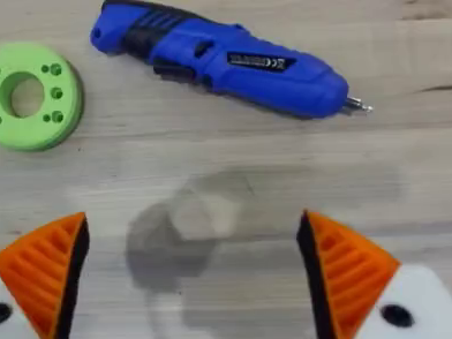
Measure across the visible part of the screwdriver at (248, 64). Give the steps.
Actual span ≈ 20.1 cm
Opposite edges: (96, 21), (347, 92)
Span in the image = √((347 − 96)² + (92 − 21)²) = 261 px
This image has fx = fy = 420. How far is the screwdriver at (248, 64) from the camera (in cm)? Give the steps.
Distance from the camera = focal length × actual span ÷ span in the image = 420 × 20.1 ÷ 261 = 32.3 cm
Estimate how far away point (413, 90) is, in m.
0.354
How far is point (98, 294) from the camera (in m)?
0.361
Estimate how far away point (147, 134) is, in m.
0.361
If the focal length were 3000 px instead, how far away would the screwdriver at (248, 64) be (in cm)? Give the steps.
Distance from the camera = focal length × actual span ÷ span in the image = 3000 × 20.1 ÷ 261 = 231.0 cm
